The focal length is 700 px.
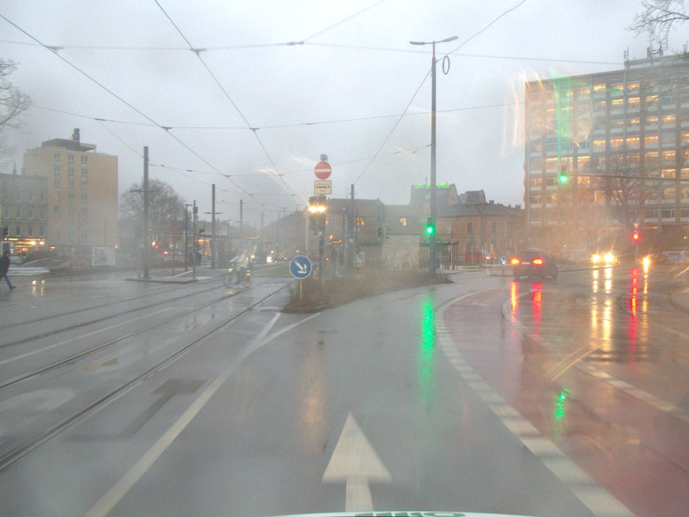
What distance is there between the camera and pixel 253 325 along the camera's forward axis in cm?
1876

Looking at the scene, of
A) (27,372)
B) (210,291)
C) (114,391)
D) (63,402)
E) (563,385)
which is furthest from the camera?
(210,291)

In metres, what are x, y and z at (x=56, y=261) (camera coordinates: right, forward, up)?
(-20.82, 51.23, -0.23)

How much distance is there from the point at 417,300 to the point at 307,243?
4091mm

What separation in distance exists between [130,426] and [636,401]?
5355 mm

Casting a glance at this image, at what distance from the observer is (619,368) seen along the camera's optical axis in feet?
33.3

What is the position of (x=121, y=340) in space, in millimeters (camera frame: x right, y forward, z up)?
(-4119, 13039, -1432)

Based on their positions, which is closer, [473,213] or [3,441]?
[3,441]

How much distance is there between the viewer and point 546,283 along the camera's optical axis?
44.5 meters

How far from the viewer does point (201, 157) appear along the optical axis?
18.3 metres

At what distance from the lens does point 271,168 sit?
23.0m

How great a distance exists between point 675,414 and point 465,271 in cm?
3879

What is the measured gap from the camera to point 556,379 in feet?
30.0

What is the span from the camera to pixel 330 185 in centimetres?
2310

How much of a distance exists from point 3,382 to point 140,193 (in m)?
32.7

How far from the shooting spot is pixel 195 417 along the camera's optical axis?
683 cm

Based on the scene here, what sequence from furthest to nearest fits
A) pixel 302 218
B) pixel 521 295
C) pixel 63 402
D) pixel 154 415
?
pixel 521 295
pixel 302 218
pixel 63 402
pixel 154 415

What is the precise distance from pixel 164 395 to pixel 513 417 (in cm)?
386

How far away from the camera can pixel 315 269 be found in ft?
61.8

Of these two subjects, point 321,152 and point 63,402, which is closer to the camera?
point 63,402

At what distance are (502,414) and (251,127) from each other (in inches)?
678

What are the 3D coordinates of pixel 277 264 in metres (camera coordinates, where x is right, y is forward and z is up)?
(-1.81, 18.86, -0.14)
